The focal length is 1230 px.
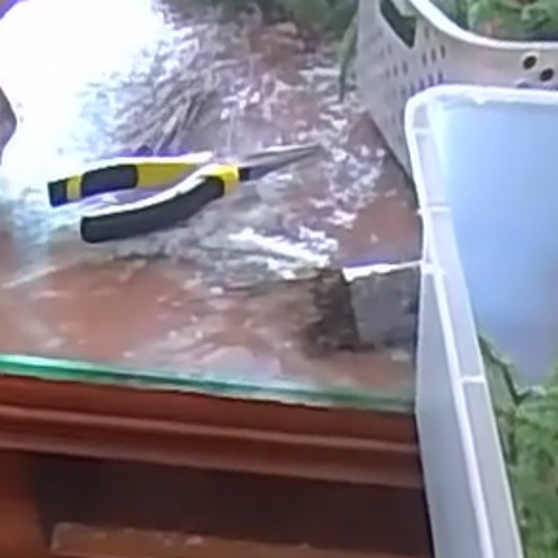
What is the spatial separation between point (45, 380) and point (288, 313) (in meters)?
0.119

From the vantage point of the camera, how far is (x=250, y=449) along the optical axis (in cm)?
57.6

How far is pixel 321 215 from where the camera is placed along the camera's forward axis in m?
0.675

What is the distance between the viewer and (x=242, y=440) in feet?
1.875

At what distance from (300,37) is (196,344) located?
1.268ft

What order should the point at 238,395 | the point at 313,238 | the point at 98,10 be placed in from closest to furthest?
1. the point at 238,395
2. the point at 313,238
3. the point at 98,10

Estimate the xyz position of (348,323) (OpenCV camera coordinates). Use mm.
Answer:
(31, 20, 575)

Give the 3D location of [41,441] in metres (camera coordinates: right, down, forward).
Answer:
(-0.112, 0.077, 0.577)

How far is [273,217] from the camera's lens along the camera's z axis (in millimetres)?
663

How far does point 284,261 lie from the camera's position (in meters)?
0.621

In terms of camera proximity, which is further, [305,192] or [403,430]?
[305,192]

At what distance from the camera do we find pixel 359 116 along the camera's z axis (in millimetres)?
778

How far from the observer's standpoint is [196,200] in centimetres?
64.9

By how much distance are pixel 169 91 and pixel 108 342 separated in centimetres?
27.8

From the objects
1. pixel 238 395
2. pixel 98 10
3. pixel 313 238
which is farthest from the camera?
pixel 98 10

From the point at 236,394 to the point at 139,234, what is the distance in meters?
0.117

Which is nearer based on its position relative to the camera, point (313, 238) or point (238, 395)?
point (238, 395)

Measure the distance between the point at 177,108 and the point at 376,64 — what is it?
12.5cm

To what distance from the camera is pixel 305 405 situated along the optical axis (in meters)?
0.554

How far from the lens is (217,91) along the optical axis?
2.599ft

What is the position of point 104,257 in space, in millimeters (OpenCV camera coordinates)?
(-88, -10, 614)

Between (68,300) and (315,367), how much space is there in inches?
4.72

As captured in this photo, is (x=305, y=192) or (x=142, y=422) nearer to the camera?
(x=142, y=422)
